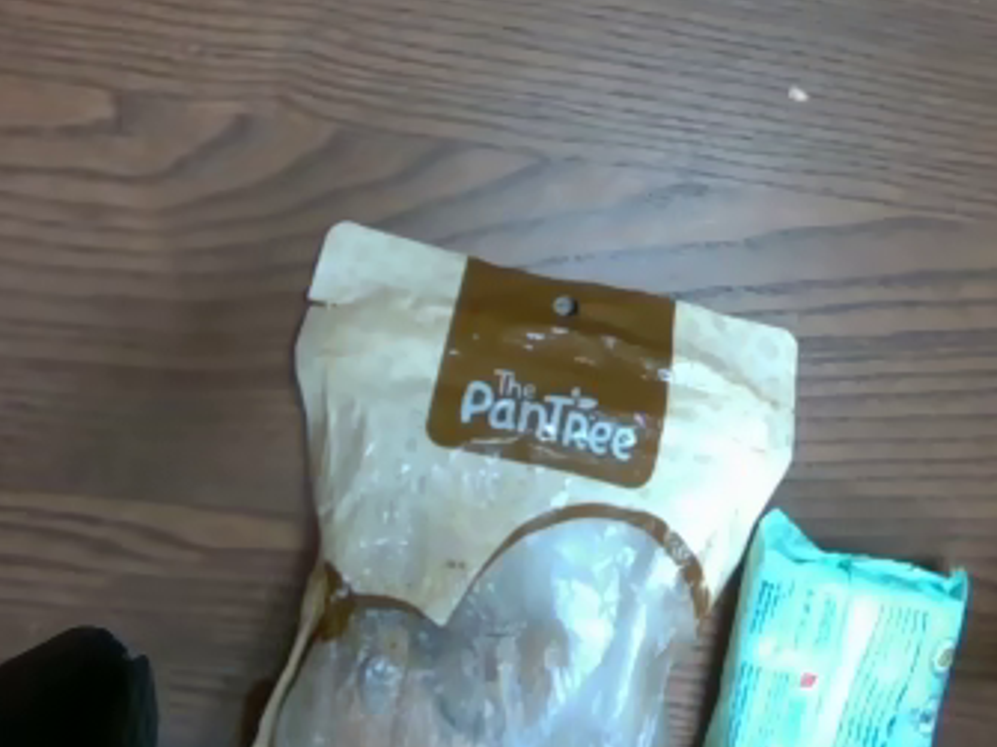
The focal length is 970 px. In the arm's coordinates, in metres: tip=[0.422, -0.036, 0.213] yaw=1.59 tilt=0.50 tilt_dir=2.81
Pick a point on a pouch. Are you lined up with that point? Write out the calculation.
Pouch: at (510, 611)
Spot straight below the gripper: (478, 470)
Gap right in the picture ≈ 0.009 m
Gap up in the picture ≈ -0.041 m
Picture right, in the arm's axes = (cos(yaw), sin(yaw)) = (cos(1.59), sin(1.59)) = (-0.019, 1.000)
Picture up, in the arm's axes = (-sin(yaw), cos(yaw)) = (-1.000, -0.019)
Move = gap right · picture right + gap up · picture up = 0.009 · (-0.019, 1.000) + (-0.041) · (-1.000, -0.019) = (0.041, 0.010) m
Target = tip + move = (0.422, -0.036) + (0.041, 0.010) = (0.463, -0.026) m
Distance to move = √(0.041² + 0.010²) = 0.042 m
Lined up (within 0.02 m)? 0.042 ≥ 0.02, so no
